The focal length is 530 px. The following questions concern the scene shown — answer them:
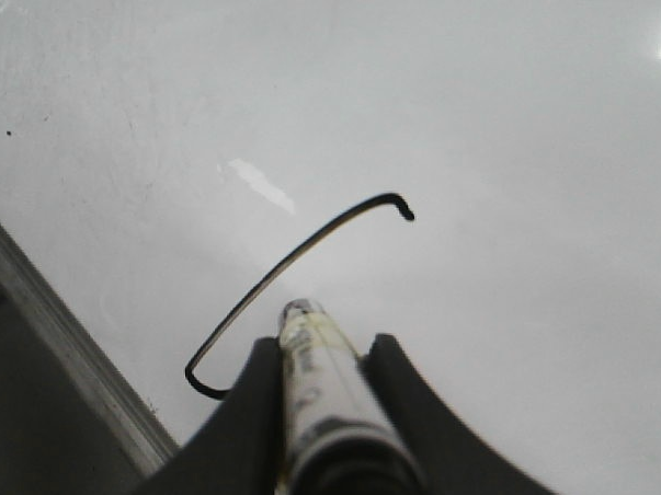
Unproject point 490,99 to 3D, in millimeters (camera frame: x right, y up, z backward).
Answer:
(50, 47, -168)

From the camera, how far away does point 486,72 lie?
169mm

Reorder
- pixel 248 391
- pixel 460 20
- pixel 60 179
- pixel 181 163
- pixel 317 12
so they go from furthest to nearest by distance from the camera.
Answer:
1. pixel 60 179
2. pixel 181 163
3. pixel 317 12
4. pixel 460 20
5. pixel 248 391

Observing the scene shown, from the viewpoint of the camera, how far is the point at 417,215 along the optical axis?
0.580ft

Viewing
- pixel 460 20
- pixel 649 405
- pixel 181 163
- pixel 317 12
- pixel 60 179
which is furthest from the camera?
pixel 60 179

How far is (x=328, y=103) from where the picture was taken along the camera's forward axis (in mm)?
193

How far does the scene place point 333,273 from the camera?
7.43 inches

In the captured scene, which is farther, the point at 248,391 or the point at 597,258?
the point at 597,258

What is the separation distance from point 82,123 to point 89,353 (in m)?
0.104

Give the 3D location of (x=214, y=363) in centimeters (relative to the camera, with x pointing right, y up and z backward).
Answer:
(-4.5, -4.4, -20.7)

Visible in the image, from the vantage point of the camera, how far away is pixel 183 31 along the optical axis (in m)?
0.224

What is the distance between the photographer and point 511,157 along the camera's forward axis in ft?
0.541

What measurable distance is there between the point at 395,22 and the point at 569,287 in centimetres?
10.4

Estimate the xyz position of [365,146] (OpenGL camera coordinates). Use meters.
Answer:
(0.012, 0.035, -0.186)

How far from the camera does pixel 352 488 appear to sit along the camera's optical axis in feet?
0.230

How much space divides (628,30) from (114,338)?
0.710 feet

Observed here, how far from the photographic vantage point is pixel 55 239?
248 mm

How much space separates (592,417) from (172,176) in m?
0.172

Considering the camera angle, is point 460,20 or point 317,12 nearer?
point 460,20

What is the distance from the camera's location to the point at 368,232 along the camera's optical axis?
0.184 meters

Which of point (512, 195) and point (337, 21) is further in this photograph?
point (337, 21)
